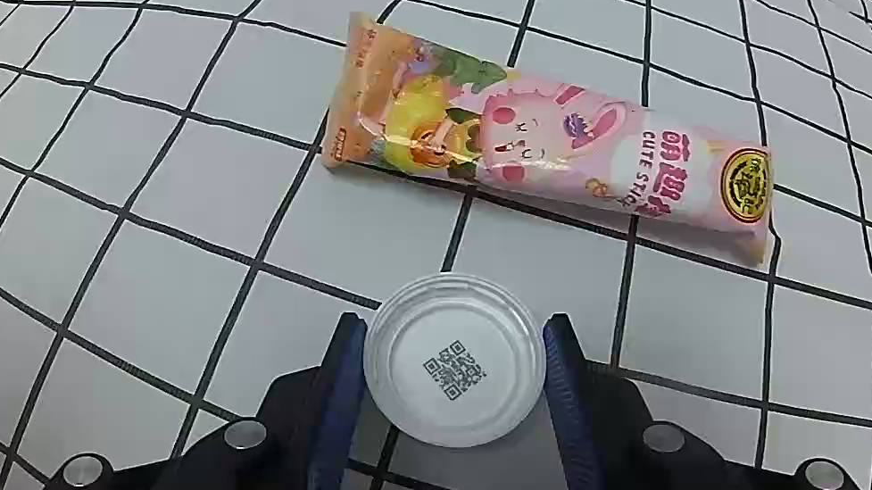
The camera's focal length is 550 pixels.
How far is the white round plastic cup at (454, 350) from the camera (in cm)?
12.4
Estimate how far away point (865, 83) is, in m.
0.199
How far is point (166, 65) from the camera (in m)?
0.167
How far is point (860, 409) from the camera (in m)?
0.121
